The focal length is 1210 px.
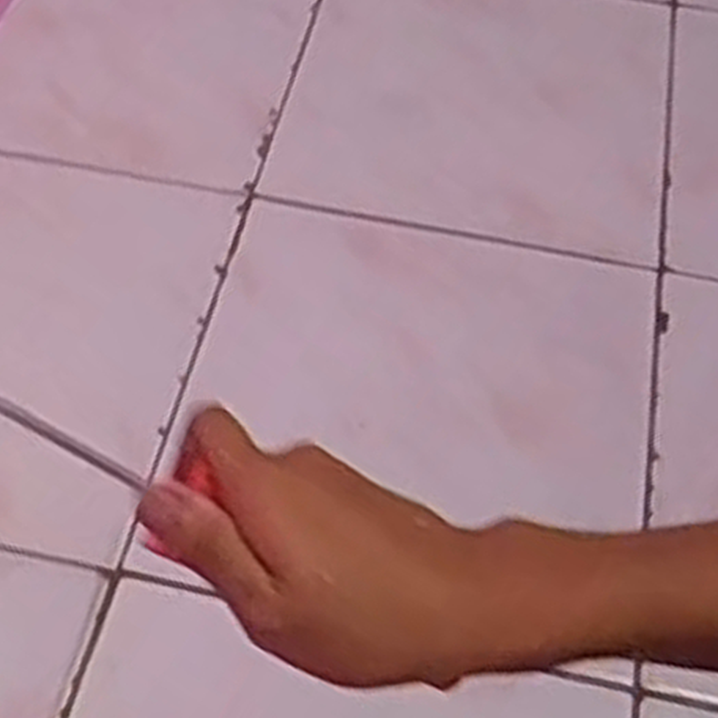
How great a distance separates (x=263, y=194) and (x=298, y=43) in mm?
171

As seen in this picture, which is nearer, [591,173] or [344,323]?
[344,323]

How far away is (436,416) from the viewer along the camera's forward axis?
32.29 inches

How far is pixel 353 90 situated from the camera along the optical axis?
3.150ft

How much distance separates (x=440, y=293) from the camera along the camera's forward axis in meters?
0.855

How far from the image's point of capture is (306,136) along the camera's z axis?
92.1 centimetres

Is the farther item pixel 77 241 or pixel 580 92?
pixel 580 92

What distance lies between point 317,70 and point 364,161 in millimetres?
111

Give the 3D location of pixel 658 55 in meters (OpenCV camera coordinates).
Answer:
(0.256, -0.258, 1.013)

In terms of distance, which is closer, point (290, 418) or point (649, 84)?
point (290, 418)

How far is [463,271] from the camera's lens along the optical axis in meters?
0.868

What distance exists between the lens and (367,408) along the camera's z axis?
82.5 centimetres

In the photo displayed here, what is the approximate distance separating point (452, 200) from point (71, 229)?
28.3 centimetres

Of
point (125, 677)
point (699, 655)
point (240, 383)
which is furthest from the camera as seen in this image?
point (240, 383)

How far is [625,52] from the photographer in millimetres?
1012

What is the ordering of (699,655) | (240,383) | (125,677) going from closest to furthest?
(699,655) → (125,677) → (240,383)

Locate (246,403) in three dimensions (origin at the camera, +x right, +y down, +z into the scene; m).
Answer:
(-0.076, 0.029, 0.819)

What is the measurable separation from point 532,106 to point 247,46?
241 mm

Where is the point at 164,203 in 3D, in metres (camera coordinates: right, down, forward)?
(-0.143, -0.114, 0.878)

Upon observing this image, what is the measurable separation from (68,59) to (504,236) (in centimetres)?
38.9

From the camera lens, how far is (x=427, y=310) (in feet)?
2.776

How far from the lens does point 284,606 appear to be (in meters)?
0.430

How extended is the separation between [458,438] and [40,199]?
35.1cm
